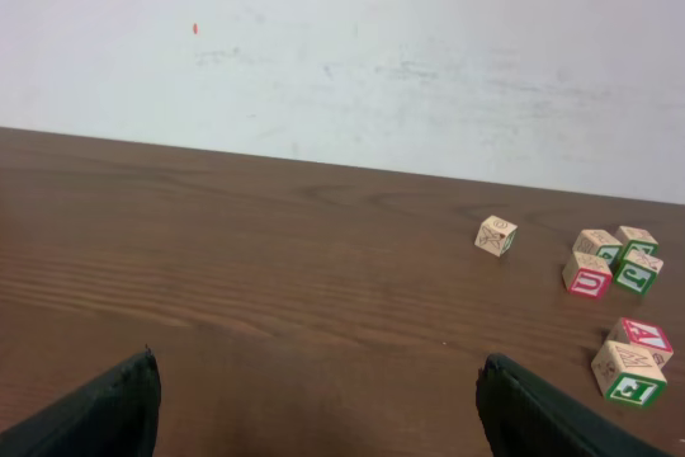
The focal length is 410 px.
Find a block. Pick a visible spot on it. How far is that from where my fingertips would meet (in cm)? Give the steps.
Where the fingertips would meet: at (316, 374), depth ≈ 9.5 cm
Block: at (631, 380), depth ≈ 28.6 cm
Forward = object depth - fingertip depth = 28.6 - 9.5 = 19.1 cm
Right of the fingertips ≈ 21.9 cm
Down from the fingertips ≈ 7.2 cm
Total distance = √(forward² + right² + down²) = √(19.1² + 21.9² + 7.2²) = 29.9 cm
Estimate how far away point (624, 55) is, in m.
0.511
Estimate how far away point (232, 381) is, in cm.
28.4
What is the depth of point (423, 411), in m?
0.278
